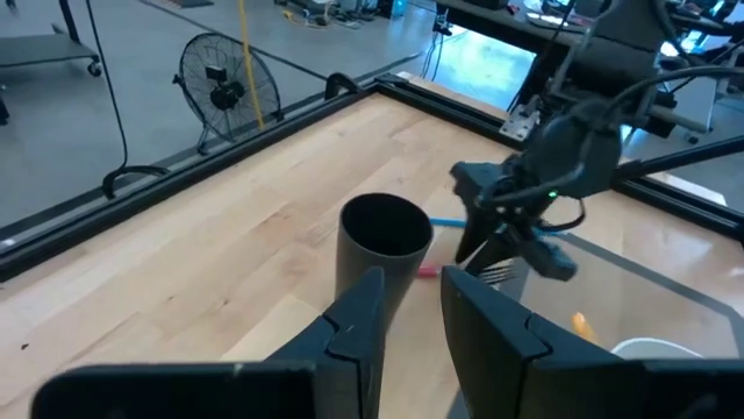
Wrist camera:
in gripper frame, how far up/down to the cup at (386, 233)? 8.1 cm down
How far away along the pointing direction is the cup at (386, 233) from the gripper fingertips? Around 22.4 cm
